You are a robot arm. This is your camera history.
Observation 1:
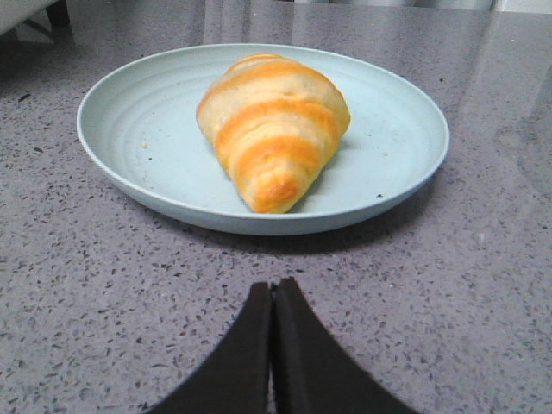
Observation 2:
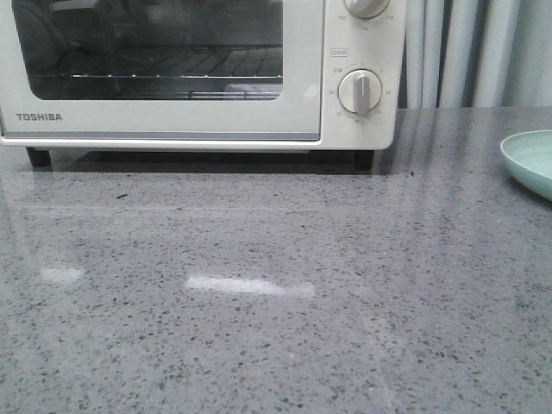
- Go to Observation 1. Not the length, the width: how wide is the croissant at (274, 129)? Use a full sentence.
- A grasp on the croissant at (274, 129) requires a jaw opening of about 7.4 centimeters.
